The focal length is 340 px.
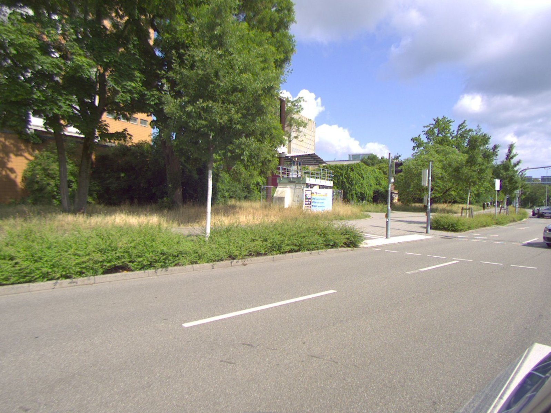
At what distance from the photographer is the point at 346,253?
1035 centimetres

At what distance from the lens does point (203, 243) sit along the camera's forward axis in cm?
844

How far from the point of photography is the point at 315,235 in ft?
34.8

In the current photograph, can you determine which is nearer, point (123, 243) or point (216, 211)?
point (123, 243)

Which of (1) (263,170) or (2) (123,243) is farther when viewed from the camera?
(1) (263,170)

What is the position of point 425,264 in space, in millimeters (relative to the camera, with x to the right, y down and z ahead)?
(3738, 1392, 8644)

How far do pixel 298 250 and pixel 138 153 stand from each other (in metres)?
17.5

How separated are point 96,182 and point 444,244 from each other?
23.2 metres

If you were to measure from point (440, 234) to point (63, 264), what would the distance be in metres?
15.7

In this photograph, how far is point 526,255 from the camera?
10.3m

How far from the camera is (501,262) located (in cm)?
910

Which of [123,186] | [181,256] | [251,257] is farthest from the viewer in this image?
[123,186]

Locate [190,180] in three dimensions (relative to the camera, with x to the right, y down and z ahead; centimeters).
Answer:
(-623, -180, 2472)

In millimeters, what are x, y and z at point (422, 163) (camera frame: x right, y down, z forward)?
(17440, -4948, 41098)

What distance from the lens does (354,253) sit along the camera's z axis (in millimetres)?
10280

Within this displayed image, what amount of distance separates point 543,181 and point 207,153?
88421 millimetres

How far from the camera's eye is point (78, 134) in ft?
43.8

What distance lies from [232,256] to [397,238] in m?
8.59

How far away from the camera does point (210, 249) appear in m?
8.36

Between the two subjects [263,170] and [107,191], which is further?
[107,191]

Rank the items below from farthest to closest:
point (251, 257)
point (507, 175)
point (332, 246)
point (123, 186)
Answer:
point (507, 175) > point (123, 186) > point (332, 246) > point (251, 257)

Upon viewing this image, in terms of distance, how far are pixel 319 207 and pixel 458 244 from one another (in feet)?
41.2

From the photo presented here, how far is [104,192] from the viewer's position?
24.6 meters
